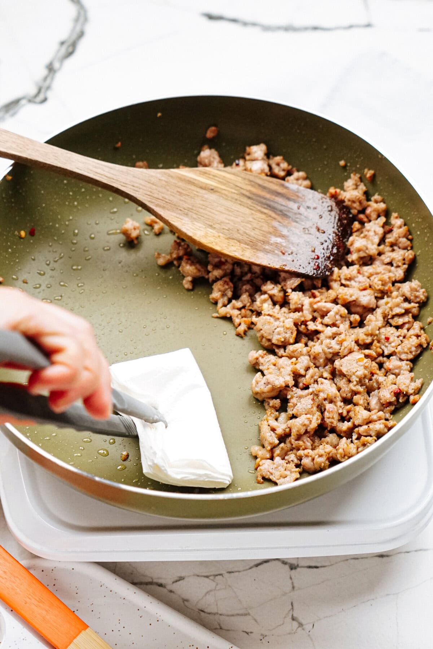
[request] Next: overall length of the wooden spatula head at (253, 219).
[reply] It's 5.1 inches long.
